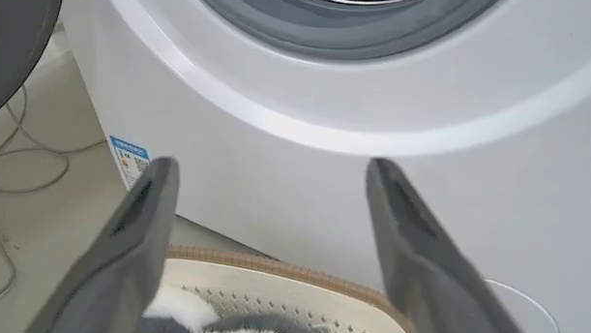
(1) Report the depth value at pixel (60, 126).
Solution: 900 millimeters
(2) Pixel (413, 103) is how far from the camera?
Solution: 370 millimeters
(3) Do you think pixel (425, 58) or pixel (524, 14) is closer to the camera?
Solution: Pixel (524, 14)
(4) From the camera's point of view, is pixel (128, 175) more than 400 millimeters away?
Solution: Yes
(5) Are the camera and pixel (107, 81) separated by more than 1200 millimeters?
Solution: No
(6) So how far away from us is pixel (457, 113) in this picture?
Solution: 356 millimeters
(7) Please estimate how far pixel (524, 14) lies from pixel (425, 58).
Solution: 70 millimeters
